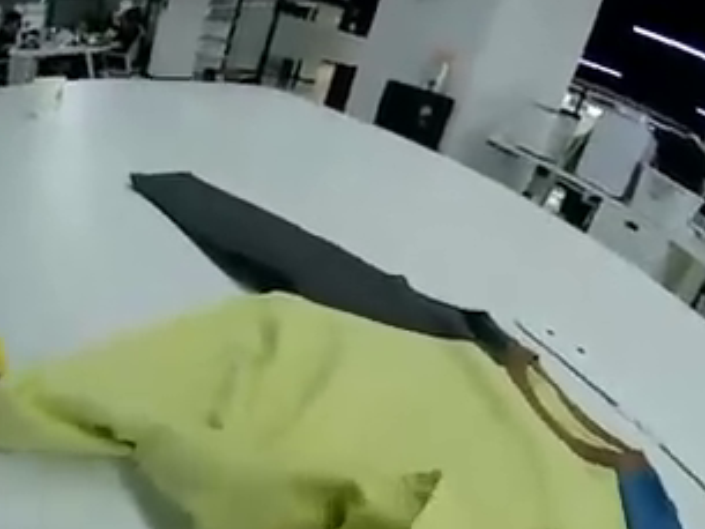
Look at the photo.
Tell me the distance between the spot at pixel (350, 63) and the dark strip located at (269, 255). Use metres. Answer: 3.313 metres
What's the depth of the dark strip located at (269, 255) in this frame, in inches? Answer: 16.4 inches
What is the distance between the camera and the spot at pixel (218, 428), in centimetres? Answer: 21.2 centimetres
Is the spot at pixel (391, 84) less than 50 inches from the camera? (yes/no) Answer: No
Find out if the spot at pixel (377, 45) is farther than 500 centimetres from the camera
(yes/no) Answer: No
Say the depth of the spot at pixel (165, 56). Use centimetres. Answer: 557.4 centimetres
